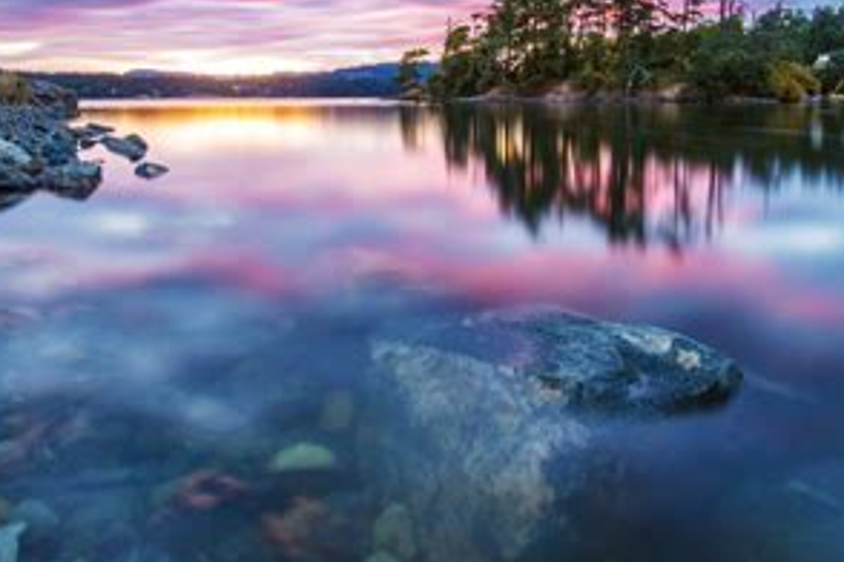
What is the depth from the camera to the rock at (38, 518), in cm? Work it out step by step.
Edge pixels: (10, 516), (59, 516)
True span across the view ~ 24.8 cm
Apparent span = 59 - 10 = 49 px
Focal length ~ 750 px
Depth = focal length * true span / apparent span = 750 * 24.8 / 49 = 379.6 cm
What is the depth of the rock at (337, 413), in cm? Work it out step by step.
Edge pixels: (337, 389), (337, 431)
True span across the view ~ 28.0 cm
Apparent span = 431 - 389 = 42 px
Depth = focal length * true span / apparent span = 750 * 28.0 / 42 = 500.0 cm
